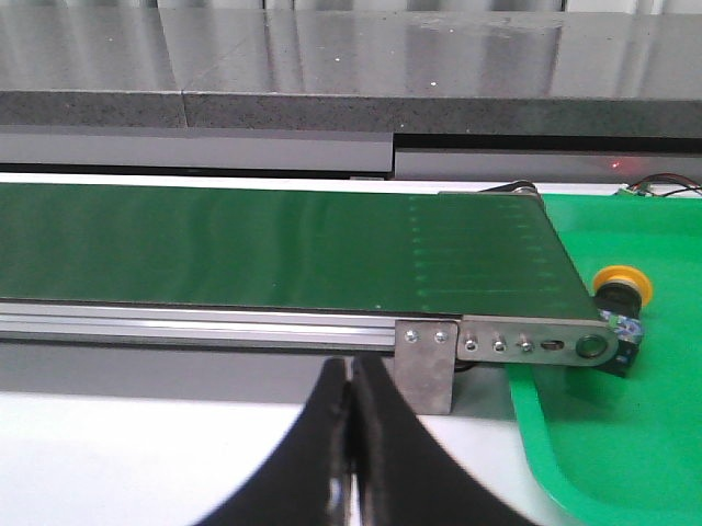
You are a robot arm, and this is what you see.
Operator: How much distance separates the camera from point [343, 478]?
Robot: Around 7.2 cm.
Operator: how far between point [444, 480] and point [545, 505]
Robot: 24.0 cm
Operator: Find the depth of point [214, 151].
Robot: The depth is 60.3 cm.
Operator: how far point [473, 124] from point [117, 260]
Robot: About 37.5 cm apart.
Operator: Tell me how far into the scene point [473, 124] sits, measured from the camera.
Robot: About 55.7 cm from the camera.
